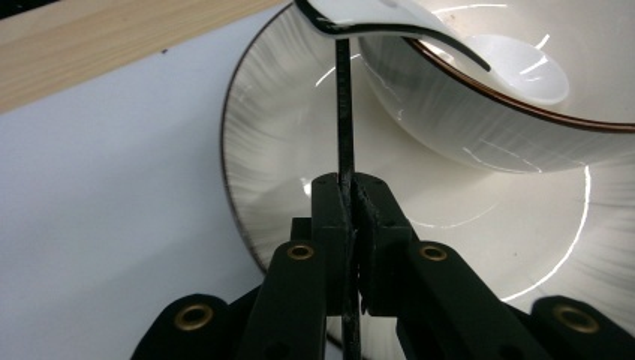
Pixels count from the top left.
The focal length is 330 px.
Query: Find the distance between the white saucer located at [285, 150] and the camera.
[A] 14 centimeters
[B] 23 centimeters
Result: [A]
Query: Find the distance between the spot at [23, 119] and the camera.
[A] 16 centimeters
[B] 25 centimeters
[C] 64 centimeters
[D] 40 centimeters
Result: [A]
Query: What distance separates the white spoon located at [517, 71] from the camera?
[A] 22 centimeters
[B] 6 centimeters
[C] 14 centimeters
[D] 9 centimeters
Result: [C]
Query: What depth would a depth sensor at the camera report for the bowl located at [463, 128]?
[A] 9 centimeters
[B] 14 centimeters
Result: [A]
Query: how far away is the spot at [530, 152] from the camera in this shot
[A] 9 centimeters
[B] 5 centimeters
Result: [A]
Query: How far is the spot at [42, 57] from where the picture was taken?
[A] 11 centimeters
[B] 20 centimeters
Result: [B]
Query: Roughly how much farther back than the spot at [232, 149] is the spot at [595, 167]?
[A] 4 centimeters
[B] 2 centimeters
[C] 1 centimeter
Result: [B]
